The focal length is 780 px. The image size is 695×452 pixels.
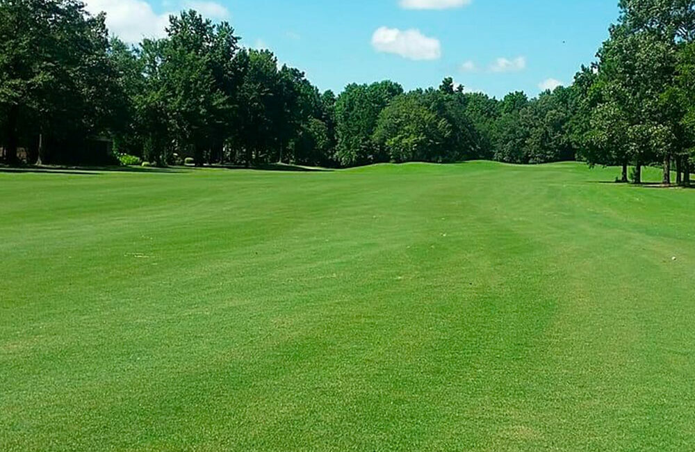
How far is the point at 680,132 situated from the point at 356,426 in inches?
2016

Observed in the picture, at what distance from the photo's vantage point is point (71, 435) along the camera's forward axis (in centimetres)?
515

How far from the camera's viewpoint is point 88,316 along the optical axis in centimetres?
867

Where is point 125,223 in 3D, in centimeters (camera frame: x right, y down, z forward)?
(-559, -6, 1964)

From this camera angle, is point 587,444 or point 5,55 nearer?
point 587,444

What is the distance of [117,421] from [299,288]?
5.45m

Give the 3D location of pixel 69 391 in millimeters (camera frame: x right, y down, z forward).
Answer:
(-2160, 1281, 6055)

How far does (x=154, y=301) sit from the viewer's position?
31.6 feet

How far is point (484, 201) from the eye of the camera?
3306 cm

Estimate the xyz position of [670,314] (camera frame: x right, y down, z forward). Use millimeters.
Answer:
(4025, 1105, 9727)

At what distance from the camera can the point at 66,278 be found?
440 inches

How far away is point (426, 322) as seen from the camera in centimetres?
881

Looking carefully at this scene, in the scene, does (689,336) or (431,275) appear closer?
(689,336)

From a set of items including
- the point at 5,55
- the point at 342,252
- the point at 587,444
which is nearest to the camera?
the point at 587,444

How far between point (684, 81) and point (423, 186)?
17.2 m

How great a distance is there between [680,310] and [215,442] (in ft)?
23.4

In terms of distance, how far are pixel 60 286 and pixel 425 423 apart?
673 cm

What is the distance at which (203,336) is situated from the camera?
786 cm

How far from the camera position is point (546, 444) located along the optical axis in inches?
206

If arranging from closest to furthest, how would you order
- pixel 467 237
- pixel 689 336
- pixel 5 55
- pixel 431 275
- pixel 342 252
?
1. pixel 689 336
2. pixel 431 275
3. pixel 342 252
4. pixel 467 237
5. pixel 5 55

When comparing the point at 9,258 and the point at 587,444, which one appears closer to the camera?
the point at 587,444

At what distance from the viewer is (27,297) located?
974 cm

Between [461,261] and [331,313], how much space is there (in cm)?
535
